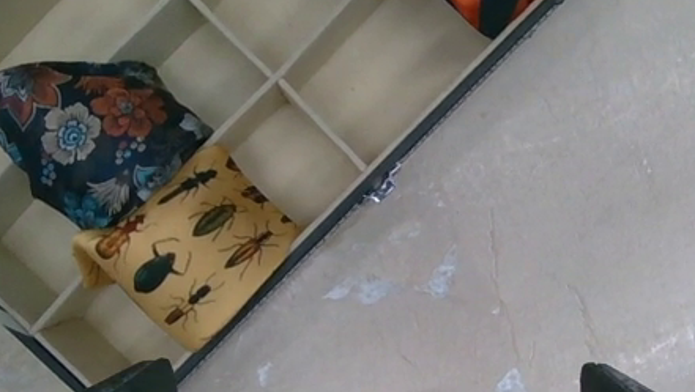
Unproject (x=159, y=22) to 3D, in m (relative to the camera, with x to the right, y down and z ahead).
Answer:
(-0.085, -0.079, 0.330)

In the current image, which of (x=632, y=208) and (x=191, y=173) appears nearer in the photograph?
(x=191, y=173)

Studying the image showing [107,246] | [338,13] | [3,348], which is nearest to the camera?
[107,246]

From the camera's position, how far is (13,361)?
37.4cm

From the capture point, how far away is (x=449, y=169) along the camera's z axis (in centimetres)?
35.8

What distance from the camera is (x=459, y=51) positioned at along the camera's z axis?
0.35 metres

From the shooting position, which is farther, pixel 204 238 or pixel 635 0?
pixel 635 0

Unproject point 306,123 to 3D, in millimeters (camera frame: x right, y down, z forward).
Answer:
(-20, -36, 358)

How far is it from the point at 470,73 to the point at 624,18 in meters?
0.10

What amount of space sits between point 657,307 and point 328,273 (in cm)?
17.8

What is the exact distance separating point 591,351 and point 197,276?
8.27 inches

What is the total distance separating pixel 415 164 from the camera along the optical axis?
1.178 feet

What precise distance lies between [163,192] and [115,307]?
9.8cm

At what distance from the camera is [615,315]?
35.1cm

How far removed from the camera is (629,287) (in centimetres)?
35.1

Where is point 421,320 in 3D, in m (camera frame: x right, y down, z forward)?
(0.040, 0.067, 0.358)

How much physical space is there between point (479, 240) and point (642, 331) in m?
0.10

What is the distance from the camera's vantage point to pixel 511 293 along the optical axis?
1.165 ft

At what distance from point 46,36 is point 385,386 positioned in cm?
25.1

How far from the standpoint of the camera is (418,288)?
35.9 cm

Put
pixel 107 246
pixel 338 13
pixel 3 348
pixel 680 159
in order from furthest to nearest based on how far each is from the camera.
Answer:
pixel 3 348 → pixel 680 159 → pixel 338 13 → pixel 107 246

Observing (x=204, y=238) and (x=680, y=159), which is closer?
(x=204, y=238)

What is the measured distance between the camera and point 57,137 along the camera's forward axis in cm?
28.6
